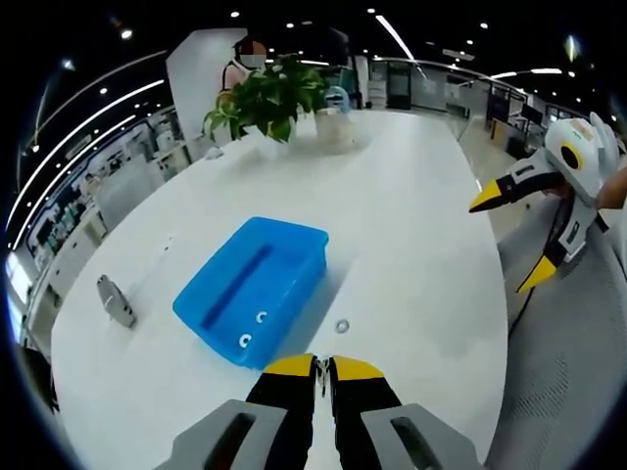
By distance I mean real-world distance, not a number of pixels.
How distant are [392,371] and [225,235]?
335 millimetres

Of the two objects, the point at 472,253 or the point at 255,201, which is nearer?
the point at 472,253

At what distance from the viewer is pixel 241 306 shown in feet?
0.777

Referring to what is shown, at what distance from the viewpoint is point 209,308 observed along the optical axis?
22.9 cm

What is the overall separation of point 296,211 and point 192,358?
0.290 metres

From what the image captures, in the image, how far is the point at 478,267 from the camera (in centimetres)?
23.4

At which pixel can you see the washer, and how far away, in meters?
[342, 325], 0.211 meters

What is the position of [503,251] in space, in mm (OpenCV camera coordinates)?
(288, -4, 242)

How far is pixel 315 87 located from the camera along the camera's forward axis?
441 mm

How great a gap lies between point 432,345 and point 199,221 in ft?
1.562

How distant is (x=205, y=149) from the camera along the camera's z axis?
7.538 feet

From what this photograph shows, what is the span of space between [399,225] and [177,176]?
93.5cm

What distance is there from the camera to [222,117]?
0.434 m

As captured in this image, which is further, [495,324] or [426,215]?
[426,215]

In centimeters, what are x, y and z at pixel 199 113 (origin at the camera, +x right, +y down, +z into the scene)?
(-182.7, -205.7, 207.9)

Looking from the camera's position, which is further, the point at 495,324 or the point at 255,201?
the point at 255,201

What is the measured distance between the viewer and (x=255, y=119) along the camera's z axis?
1.510 ft

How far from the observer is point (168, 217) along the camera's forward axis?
1.454ft
